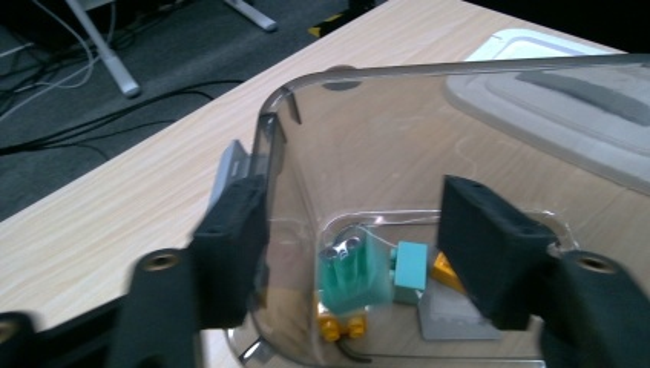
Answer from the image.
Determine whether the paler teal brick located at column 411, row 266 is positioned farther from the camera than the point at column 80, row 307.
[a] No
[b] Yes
[a]
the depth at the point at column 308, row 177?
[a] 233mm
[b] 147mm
[a]
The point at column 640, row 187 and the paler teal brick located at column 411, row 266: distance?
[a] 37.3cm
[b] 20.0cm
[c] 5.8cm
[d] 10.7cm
[b]
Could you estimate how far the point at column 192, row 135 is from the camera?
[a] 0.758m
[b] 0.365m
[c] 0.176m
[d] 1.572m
[b]
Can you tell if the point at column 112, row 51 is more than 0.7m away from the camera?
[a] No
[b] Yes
[b]
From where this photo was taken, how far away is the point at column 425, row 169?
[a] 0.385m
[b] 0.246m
[b]
